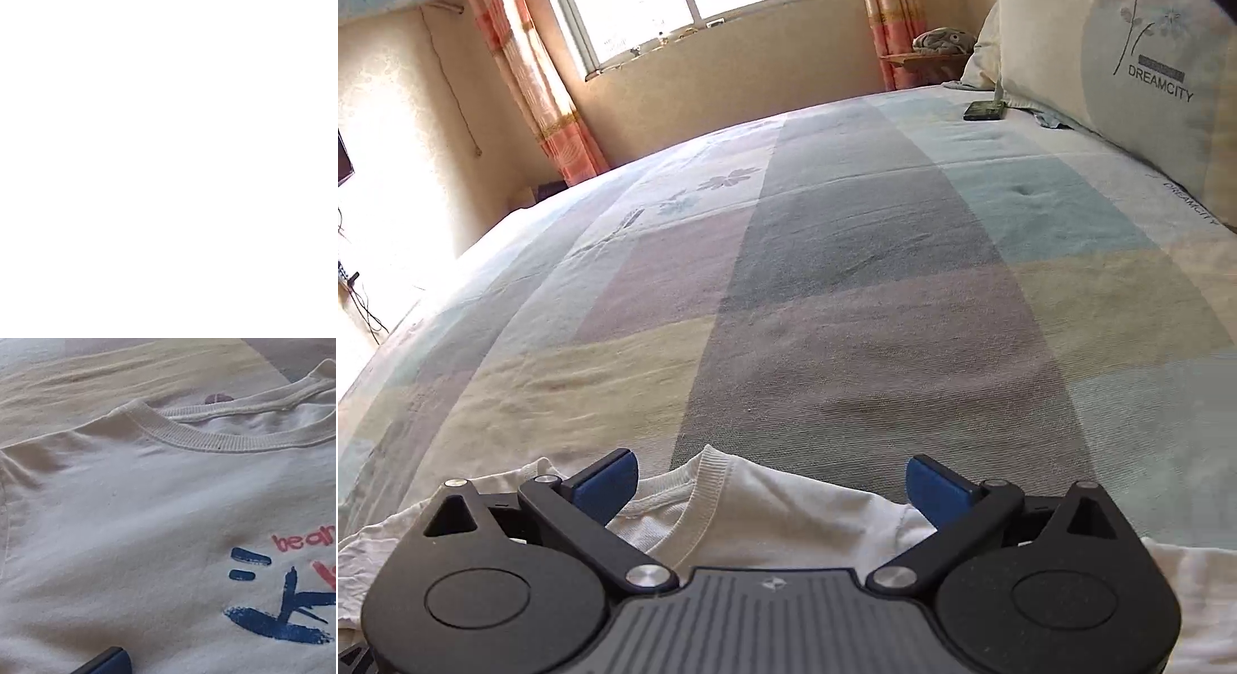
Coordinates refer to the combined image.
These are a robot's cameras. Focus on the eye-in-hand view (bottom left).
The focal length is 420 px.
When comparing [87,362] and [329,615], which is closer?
[329,615]

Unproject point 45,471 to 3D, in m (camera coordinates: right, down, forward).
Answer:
(-0.075, -0.022, 0.248)

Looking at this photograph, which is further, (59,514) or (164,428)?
(164,428)

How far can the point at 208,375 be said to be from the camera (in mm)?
332

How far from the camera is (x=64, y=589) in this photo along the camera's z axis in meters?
0.174

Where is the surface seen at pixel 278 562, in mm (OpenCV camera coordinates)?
(47, 24, 174)

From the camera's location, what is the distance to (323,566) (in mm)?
169

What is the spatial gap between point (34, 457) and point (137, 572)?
121 millimetres

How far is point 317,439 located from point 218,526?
0.099 metres

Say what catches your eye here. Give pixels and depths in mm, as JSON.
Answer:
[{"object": "white T-shirt", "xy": [171, 525], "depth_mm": 198}]

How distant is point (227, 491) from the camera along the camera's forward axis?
0.212 m

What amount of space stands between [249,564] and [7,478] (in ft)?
0.491

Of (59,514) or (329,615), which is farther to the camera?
(59,514)

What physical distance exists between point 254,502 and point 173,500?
0.041 meters

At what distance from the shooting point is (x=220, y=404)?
28.9cm

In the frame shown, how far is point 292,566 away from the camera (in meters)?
0.171

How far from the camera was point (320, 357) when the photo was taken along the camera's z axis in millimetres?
349

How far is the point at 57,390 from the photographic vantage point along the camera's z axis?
34.2 centimetres
